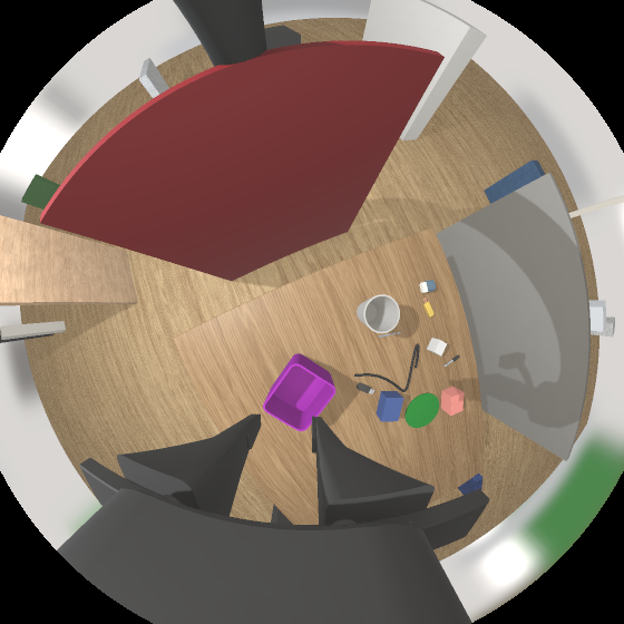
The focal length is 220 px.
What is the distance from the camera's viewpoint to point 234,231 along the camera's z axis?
618mm

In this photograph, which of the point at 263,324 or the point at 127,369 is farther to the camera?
the point at 127,369

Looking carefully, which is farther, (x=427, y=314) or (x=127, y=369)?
(x=127, y=369)

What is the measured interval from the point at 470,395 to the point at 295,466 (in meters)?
0.53

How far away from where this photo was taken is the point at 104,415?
120.3cm

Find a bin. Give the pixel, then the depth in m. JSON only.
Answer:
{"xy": [300, 392], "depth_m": 0.468}

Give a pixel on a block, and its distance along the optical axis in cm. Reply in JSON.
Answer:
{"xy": [389, 406], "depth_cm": 43.4}

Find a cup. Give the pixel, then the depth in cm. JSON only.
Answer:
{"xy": [379, 313], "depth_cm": 45.0}

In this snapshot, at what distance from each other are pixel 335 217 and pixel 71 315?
247.6 cm

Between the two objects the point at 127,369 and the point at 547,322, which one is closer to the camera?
the point at 547,322

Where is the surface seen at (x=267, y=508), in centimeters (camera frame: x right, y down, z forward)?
(-36.2, 161.9, 124.8)

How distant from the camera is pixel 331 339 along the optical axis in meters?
0.47

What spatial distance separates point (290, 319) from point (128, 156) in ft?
1.43

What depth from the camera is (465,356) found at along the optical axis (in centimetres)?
47.7

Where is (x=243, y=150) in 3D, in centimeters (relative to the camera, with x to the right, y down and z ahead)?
(-12.4, -29.1, 30.5)

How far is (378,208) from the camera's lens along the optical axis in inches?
47.05

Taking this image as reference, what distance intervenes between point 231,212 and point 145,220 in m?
0.23

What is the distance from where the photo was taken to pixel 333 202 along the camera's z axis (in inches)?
27.86

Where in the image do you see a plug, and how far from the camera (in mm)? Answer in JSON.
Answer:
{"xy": [364, 388], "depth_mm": 466}

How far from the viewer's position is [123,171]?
0.19 metres

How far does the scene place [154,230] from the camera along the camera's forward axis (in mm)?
388
